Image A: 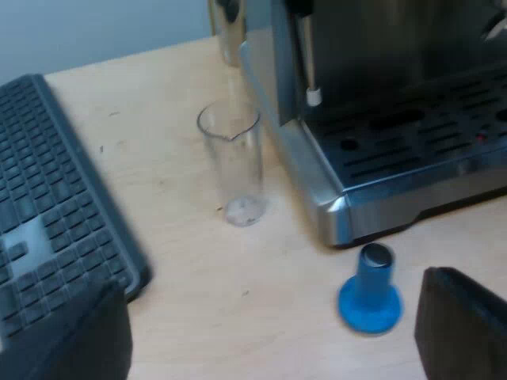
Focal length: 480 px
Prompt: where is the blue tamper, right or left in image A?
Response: right

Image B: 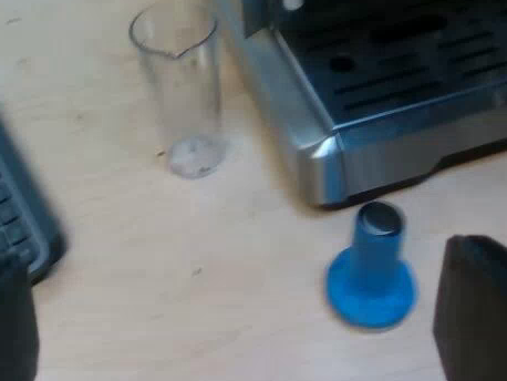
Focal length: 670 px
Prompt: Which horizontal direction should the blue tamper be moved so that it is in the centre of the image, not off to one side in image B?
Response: left

